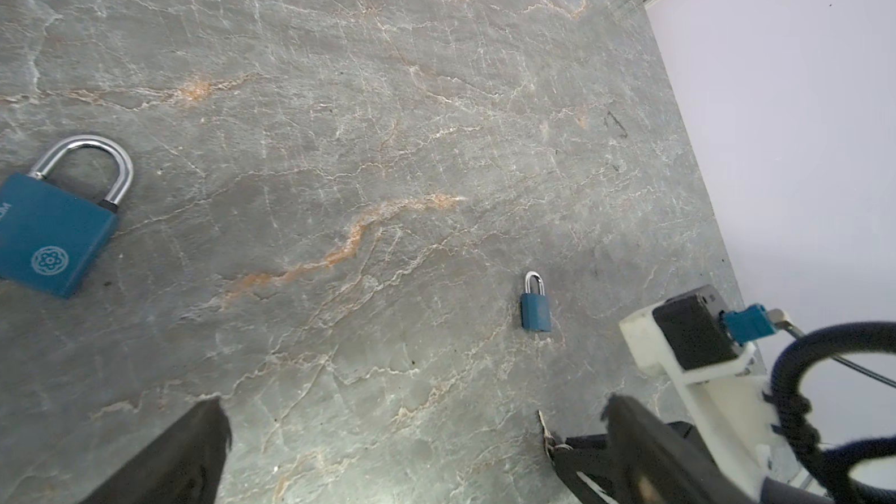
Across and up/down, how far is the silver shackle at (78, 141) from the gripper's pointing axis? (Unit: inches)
The gripper should go 5.5 in to the left and 1.5 in up.
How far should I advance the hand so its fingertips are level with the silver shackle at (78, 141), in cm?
Approximately 9.7 cm.
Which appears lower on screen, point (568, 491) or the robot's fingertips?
In the frame, point (568, 491) appears lower than the robot's fingertips.
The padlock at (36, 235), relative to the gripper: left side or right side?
Looks like left.
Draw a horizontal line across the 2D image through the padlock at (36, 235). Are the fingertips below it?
Yes.
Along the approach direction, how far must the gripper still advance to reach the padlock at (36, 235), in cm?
Roughly 6.4 cm ahead of the tips.
